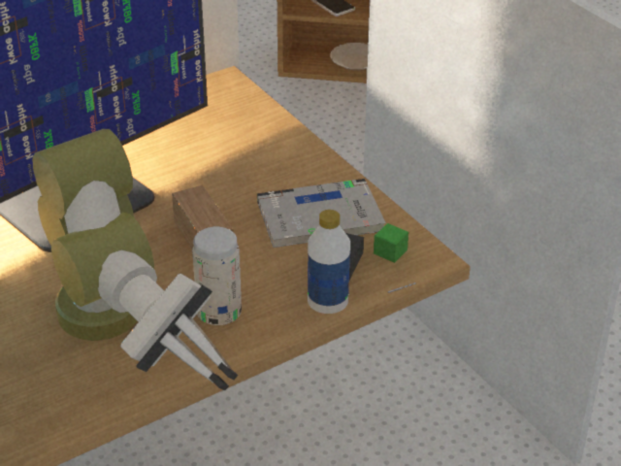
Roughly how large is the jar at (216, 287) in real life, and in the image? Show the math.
True size ≈ 14.6 cm
Endpoints: (214, 227), (218, 324)
Size in pixels = √((218 − 214)² + (324 − 227)²) = 97 px
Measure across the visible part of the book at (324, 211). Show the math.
True size ≈ 18.6 cm
Endpoints: (264, 220), (375, 204)
Size in pixels = √((375 − 264)² + (220 − 204)²) = 112 px
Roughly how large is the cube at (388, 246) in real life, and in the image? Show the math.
True size ≈ 5.3 cm
Endpoints: (384, 258), (397, 227)
Size in pixels = √((397 − 384)² + (258 − 227)²) = 34 px
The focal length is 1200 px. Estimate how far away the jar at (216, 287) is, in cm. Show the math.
Distance = focal length × true size ÷ size in pixels = 1200 × 14.6 ÷ 97 = 180.6 cm
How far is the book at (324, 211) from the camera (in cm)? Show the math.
Distance = focal length × true size ÷ size in pixels = 1200 × 18.6 ÷ 112 = 199.3 cm
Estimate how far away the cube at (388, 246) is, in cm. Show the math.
Distance = focal length × true size ÷ size in pixels = 1200 × 5.3 ÷ 34 = 187.1 cm
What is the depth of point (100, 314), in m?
1.729
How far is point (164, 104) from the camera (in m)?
2.018
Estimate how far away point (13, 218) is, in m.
1.944
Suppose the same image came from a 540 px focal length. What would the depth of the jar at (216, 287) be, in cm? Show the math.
Distance = focal length × true size ÷ size in pixels = 540 × 14.6 ÷ 97 = 81.3 cm
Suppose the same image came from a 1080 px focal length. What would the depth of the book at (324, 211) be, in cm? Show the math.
Distance = focal length × true size ÷ size in pixels = 1080 × 18.6 ÷ 112 = 179.4 cm
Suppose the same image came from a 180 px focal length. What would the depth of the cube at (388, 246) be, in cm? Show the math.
Distance = focal length × true size ÷ size in pixels = 180 × 5.3 ÷ 34 = 28.1 cm
